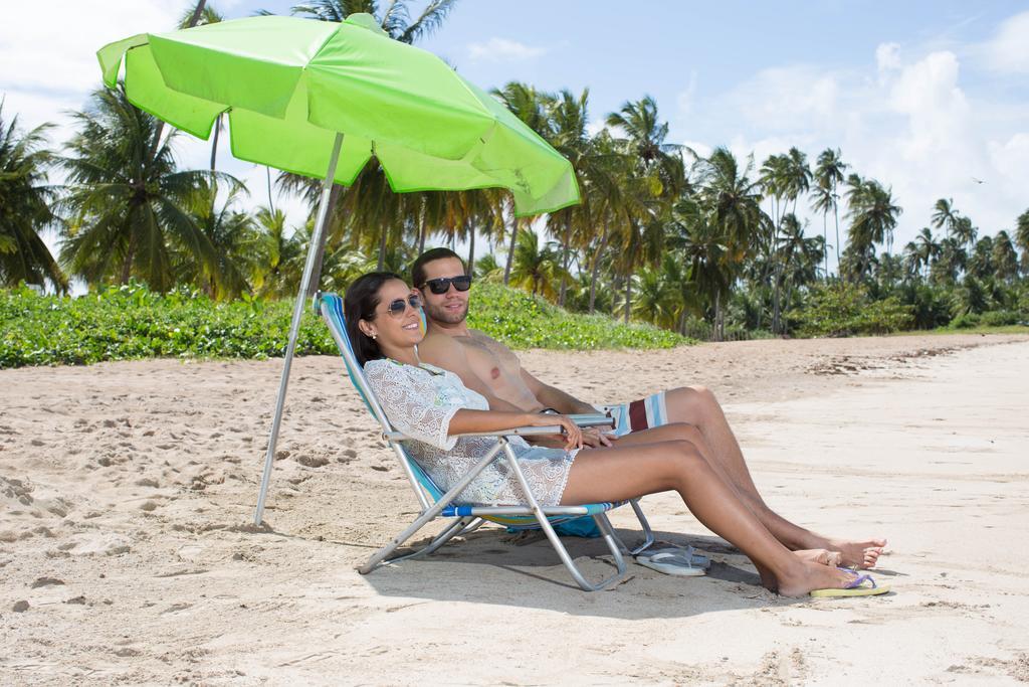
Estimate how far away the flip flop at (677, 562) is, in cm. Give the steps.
Edge pixels: (635, 559), (710, 563)
Actual span ≈ 27.4 cm
Span in the image = √((710 − 635)² + (563 − 559)²) = 75 px
Focal length ≈ 930 px
Distance from the camera = focal length × actual span / span in the image = 930 × 27.4 / 75 = 339.8 cm
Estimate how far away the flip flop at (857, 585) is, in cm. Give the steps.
Edge pixels: (811, 591), (889, 591)
Actual span ≈ 25.5 cm
Span in the image = 889 − 811 = 78 px
Distance from the camera = focal length × actual span / span in the image = 930 × 25.5 / 78 = 304.0 cm
